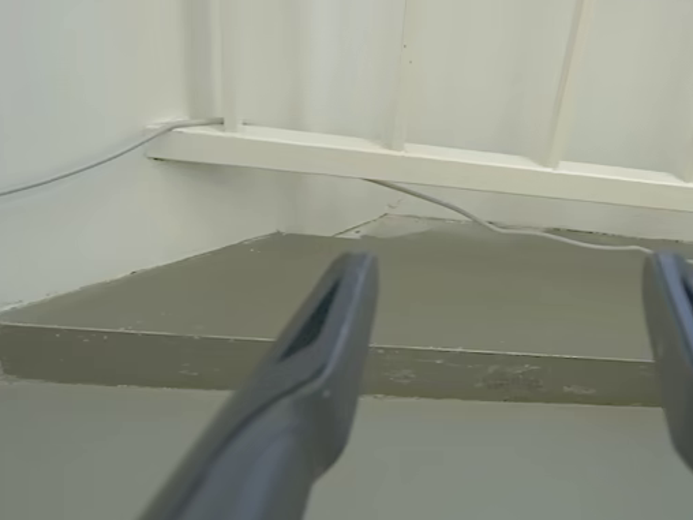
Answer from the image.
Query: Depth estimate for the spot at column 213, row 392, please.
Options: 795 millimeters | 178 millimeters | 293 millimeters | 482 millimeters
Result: 795 millimeters
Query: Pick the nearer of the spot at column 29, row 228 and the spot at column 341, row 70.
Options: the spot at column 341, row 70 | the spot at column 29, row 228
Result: the spot at column 29, row 228
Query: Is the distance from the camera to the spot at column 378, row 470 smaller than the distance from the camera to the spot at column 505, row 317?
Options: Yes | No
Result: Yes
